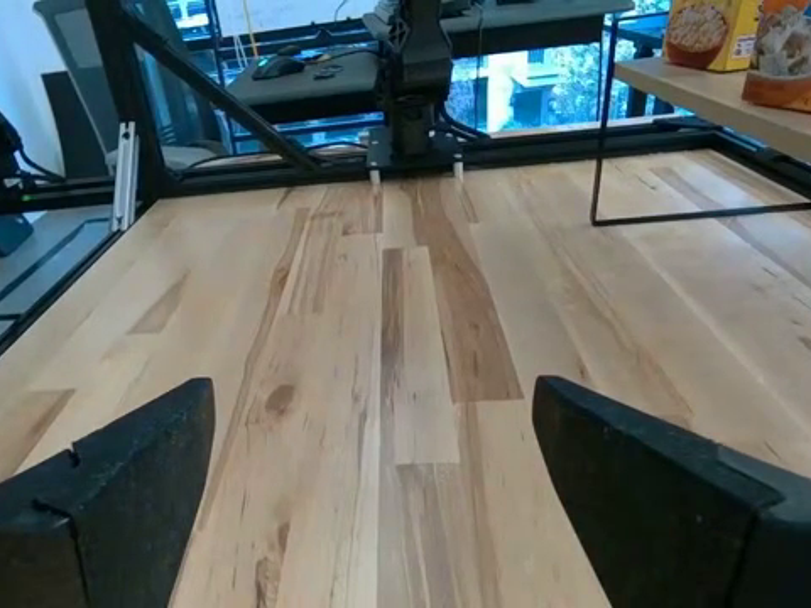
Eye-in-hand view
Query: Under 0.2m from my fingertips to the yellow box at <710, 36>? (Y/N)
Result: N.
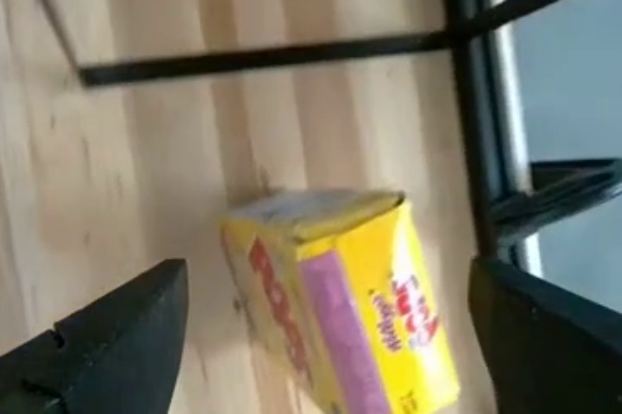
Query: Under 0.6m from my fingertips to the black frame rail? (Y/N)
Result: Y.
